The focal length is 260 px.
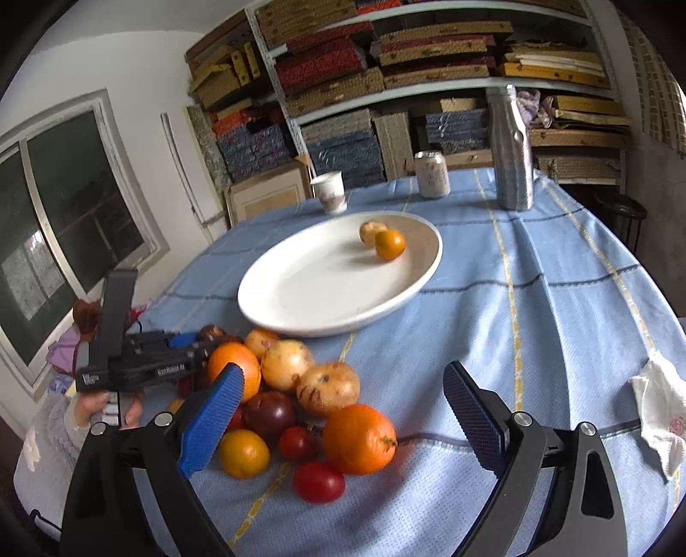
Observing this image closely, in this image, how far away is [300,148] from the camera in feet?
4.352

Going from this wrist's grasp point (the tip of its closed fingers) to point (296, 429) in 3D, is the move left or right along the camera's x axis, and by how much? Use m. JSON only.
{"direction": "left", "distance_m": 0.033}

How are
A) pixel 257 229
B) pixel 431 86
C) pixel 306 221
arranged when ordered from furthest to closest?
1. pixel 431 86
2. pixel 257 229
3. pixel 306 221

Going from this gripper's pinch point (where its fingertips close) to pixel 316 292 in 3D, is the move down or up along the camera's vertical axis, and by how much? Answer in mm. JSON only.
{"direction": "up", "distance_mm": 36}

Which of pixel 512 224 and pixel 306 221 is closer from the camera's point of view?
pixel 512 224

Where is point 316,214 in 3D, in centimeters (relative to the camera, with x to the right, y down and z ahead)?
(-6.9, -18.7, 60.9)

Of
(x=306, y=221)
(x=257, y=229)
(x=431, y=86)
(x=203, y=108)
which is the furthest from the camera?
(x=203, y=108)

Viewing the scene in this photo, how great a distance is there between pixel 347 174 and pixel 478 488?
1481mm

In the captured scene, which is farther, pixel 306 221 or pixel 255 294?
pixel 306 221

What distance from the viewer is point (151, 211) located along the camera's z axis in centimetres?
113.6

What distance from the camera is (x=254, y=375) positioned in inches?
7.21

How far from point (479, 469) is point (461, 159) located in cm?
134.3

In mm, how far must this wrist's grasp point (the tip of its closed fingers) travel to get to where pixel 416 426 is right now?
74

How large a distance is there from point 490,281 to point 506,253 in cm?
6.6

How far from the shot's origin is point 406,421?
162mm

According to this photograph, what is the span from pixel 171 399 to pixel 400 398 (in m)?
0.255

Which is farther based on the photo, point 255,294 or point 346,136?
point 346,136

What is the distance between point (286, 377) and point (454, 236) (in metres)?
0.288

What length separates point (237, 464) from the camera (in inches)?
5.41

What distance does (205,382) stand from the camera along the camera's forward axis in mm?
209

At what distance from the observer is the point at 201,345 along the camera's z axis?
23.5cm

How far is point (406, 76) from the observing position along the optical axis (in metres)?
0.925

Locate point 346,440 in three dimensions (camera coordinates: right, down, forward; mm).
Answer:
(1, 82, 129)

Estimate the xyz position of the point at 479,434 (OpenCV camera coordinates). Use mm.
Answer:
(46, 49, 72)

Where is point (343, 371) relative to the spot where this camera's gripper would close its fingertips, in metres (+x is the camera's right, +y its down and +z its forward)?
(-0.002, 0.021, 0.055)

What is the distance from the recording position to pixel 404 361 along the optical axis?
20.7 cm

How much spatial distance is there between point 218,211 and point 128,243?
2.143 ft
